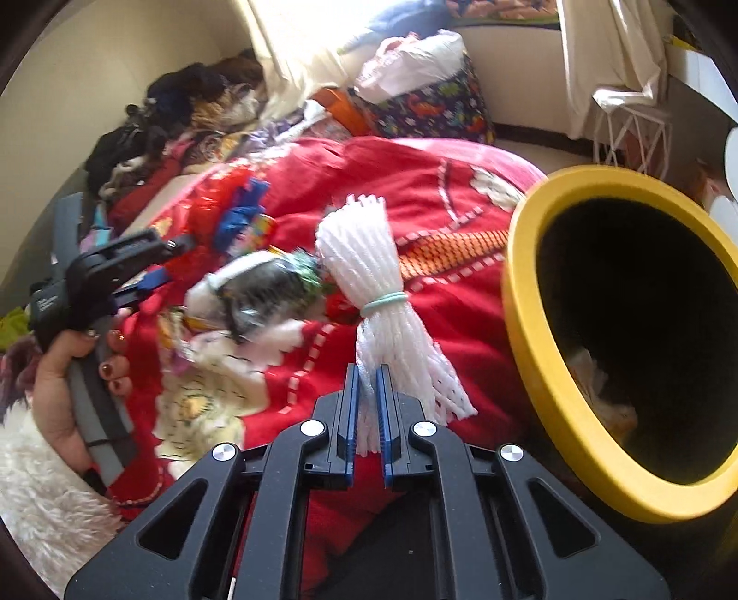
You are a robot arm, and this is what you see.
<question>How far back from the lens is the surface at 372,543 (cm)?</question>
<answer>11.7</answer>
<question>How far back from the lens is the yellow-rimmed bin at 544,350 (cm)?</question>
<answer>10.9</answer>
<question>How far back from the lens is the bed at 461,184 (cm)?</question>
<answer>23.3</answer>
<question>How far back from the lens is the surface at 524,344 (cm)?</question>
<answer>11.4</answer>
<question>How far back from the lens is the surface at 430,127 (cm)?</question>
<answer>94.5</answer>
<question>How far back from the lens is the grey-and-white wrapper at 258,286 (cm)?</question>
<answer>17.9</answer>
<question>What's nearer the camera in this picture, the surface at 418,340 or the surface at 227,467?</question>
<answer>surface at 227,467</answer>
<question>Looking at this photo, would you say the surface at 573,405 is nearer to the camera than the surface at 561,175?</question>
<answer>Yes.</answer>
